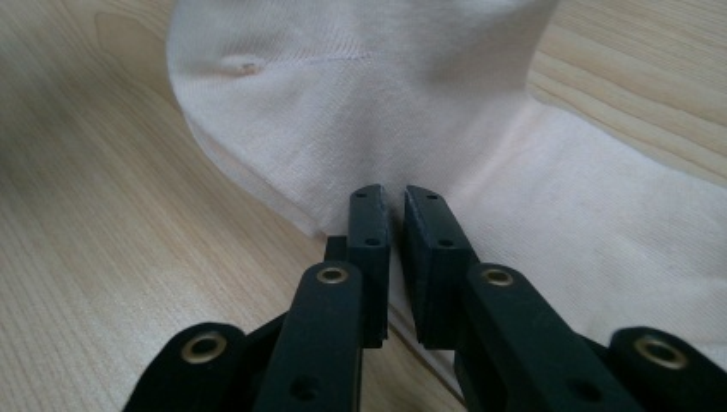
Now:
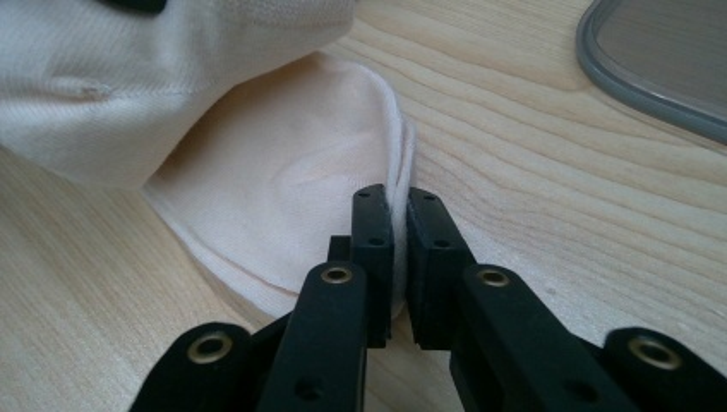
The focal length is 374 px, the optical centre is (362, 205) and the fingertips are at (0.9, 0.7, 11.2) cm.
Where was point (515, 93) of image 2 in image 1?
[715, 142]
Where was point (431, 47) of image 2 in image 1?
[603, 77]
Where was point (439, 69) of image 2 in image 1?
[617, 105]
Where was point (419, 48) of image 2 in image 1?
[589, 78]
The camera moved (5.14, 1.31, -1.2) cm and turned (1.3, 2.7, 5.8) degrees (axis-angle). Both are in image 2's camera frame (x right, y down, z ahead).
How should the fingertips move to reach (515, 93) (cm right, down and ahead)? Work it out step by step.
In image 1: (715, 142)
Lens distortion: small
With the camera's turn undone = (715, 142) rotated by (-1.3, -2.7, -5.8) degrees = (674, 120)
Disparity in x = 674 - 515 = 159 px
Pixels from centre = 674 - 362 = 312 px
Depth = (focal length * move right - pixels from centre * move ahead) / disparity = (374 * 5.14 - 312 * (-1.2)) / 159 = (1922.36 - (-374.4)) / 159 = 2296.76 / 159 = 14.4 cm
Right of the camera = (x - centre x) * depth / focal length = (515 - 362) * 14.4 / 374 = 5.9 cm
Down from the camera = (y - centre y) * depth / focal length = (93 - 205) * 14.4 / 374 = -4.3 cm
Offset = (right, down, depth) - fingertips = (5.9, -4.3, 14.4) - (0.9, 0.7, 11.2) = (5.0, -5.0, 3.2) cm
Between the fingers? no
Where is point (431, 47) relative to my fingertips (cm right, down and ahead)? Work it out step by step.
In image 1: (603, 77)
Lens distortion: small
With the camera's turn undone = (603, 77) rotated by (-1.3, -2.7, -5.8) degrees = (564, 68)
Disparity in x = 564 - 431 = 133 px
Pixels from centre = 564 - 362 = 202 px
Depth = (focal length * move right - pixels from centre * move ahead) / disparity = (374 * 5.14 - 202 * (-1.2)) / 133 = (1922.36 - (-242.4)) / 133 = 2164.76 / 133 = 16.3 cm
Right of the camera = (x - centre x) * depth / focal length = (431 - 362) * 16.3 / 374 = 3.0 cm
Down from the camera = (y - centre y) * depth / focal length = (47 - 205) * 16.3 / 374 = -6.9 cm
Offset = (right, down, depth) - fingertips = (3.0, -6.9, 16.3) - (0.9, 0.7, 11.2) = (2.1, -7.6, 5.1) cm
Between the fingers? no
